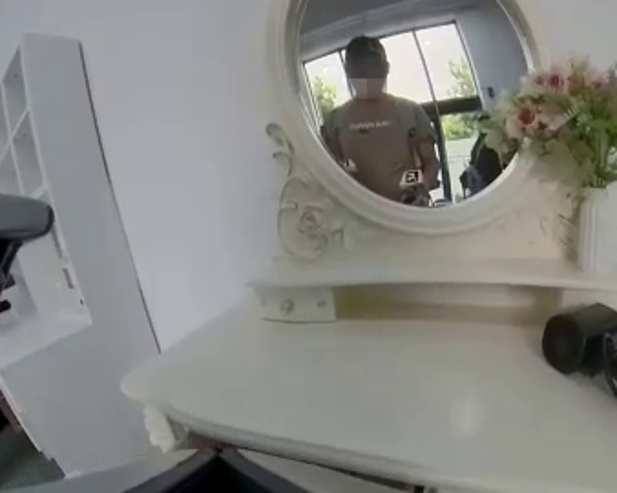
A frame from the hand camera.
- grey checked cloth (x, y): Grey checked cloth not visible.
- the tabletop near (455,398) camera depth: 286 mm.
